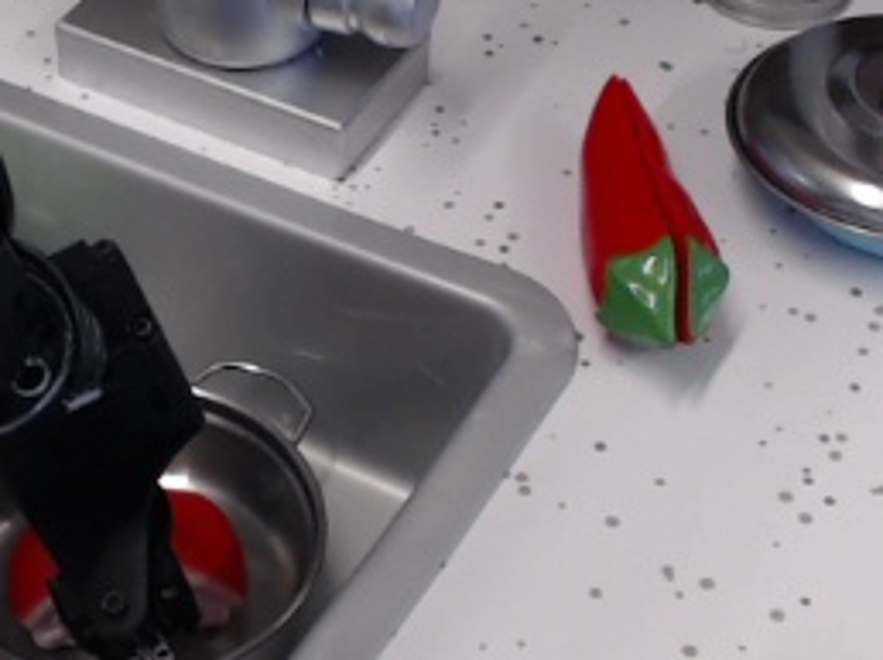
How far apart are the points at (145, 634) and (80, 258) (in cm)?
8.4
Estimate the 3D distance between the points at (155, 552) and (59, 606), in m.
0.03
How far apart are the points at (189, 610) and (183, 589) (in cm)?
1.0
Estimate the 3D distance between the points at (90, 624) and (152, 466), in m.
0.04
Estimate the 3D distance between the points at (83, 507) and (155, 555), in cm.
2.0
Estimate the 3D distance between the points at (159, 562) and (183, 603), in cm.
1.1
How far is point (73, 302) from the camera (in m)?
0.43
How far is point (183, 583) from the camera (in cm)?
46.3
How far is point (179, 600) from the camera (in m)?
0.47
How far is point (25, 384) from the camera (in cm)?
42.2
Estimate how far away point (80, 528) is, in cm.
45.6
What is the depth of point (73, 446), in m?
0.45
